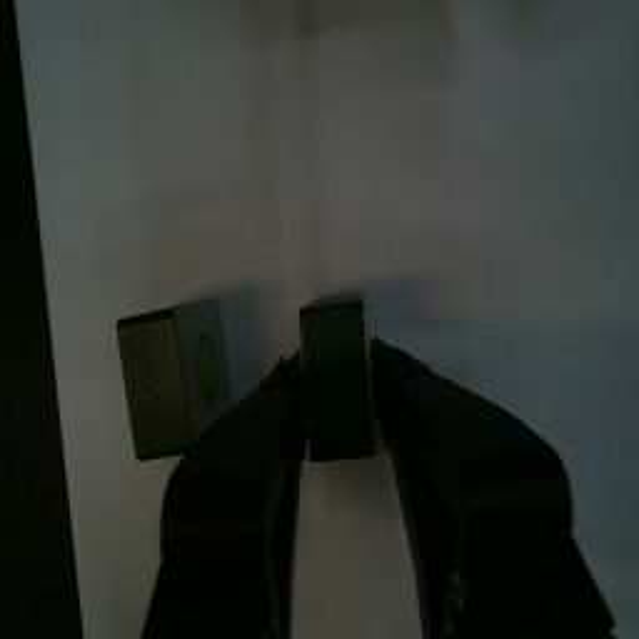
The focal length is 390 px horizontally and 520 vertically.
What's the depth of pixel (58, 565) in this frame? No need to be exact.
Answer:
About 17 cm.
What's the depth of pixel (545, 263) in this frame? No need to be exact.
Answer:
About 14 cm.
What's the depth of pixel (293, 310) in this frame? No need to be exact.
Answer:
About 15 cm.
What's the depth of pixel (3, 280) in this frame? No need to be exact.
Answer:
About 17 cm.
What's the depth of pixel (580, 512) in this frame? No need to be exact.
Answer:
About 15 cm.
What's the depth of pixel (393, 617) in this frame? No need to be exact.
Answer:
About 16 cm.
